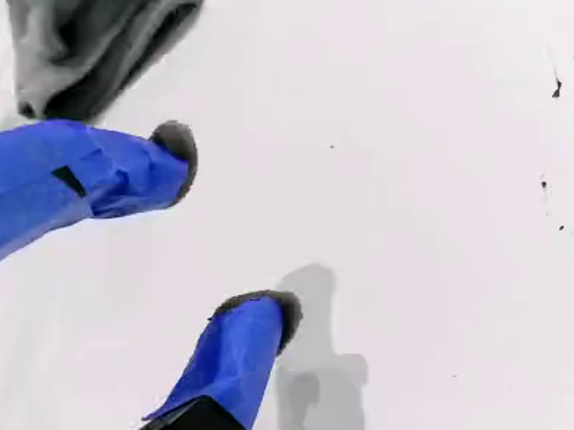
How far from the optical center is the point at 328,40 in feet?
0.684

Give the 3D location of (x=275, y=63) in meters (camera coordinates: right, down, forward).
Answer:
(-0.004, -0.051, 0.225)

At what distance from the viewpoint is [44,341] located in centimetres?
28.0

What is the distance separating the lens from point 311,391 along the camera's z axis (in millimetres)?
170

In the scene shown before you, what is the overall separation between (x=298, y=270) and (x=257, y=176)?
0.041 metres

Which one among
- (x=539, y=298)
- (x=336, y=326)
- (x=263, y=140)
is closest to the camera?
(x=539, y=298)

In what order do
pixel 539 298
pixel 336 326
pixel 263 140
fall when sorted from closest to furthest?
pixel 539 298
pixel 336 326
pixel 263 140

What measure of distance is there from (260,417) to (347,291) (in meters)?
0.043

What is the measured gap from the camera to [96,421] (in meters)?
0.235

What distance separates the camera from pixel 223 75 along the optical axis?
246 millimetres

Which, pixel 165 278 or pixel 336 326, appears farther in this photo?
pixel 165 278

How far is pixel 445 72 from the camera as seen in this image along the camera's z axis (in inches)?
6.75

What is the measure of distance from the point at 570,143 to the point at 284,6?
0.123 m

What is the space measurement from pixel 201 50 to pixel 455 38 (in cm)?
11.9

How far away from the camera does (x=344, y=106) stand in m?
0.195

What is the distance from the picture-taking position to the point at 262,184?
21.1 cm

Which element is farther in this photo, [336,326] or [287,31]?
[287,31]

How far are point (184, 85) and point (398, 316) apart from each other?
14.5 centimetres

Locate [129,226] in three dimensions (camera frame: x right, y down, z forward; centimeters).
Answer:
(-6.1, 0.5, 26.0)

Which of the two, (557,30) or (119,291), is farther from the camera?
(119,291)

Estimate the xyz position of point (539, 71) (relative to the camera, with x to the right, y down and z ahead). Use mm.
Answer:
(58, -33, 152)

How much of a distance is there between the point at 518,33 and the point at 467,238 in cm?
5.2

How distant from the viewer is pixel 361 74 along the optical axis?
0.635ft
